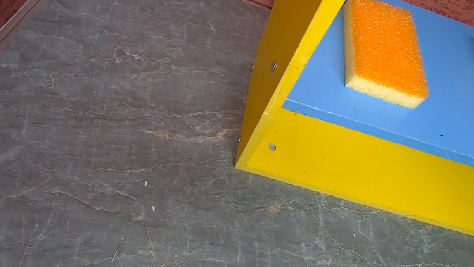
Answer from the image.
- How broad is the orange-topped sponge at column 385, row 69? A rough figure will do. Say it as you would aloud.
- seventy-four millimetres
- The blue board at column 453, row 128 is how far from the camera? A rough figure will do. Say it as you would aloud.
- two hundred sixty-four millimetres
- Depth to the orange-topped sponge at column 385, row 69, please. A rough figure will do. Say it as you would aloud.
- two hundred fifty millimetres
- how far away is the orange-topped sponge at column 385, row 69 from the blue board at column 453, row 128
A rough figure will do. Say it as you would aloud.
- eighty-nine millimetres
